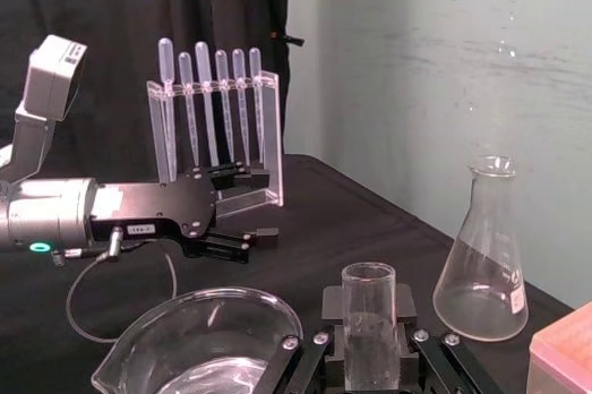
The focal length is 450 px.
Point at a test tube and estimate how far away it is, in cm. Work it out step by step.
Pixel: (383, 356)
Endpoints: (344, 327), (395, 325)
Span in the image = √((395 − 344)² + (327 − 325)²) = 51 px
Real span ≈ 1.7 cm
Depth = focal length × real span / span in the image = 450 × 1.7 / 51 = 15.0 cm
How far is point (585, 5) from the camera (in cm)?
64.9
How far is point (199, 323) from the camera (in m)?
0.267
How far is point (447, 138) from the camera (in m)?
0.948
